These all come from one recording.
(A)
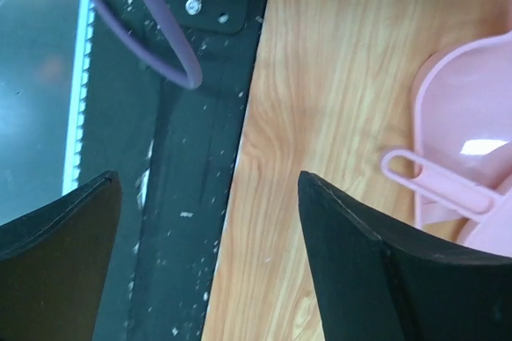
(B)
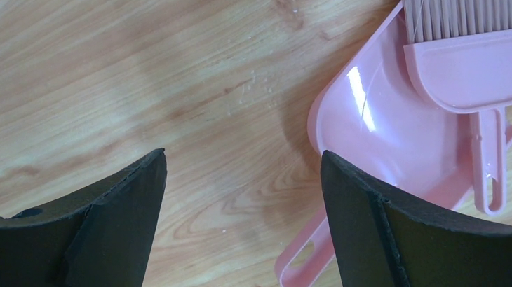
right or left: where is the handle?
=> right
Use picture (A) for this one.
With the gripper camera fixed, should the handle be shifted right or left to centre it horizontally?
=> left
